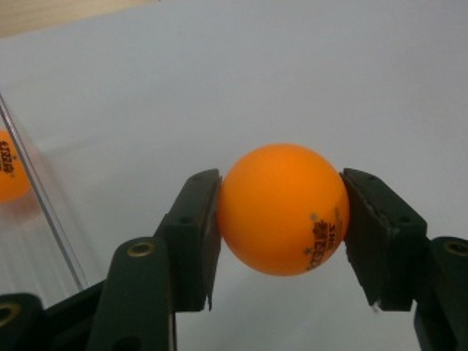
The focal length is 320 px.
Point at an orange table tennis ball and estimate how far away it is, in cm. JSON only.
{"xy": [282, 201], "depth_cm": 6.9}
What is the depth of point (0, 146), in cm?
16.1
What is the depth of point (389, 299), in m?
0.073
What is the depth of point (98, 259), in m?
0.184
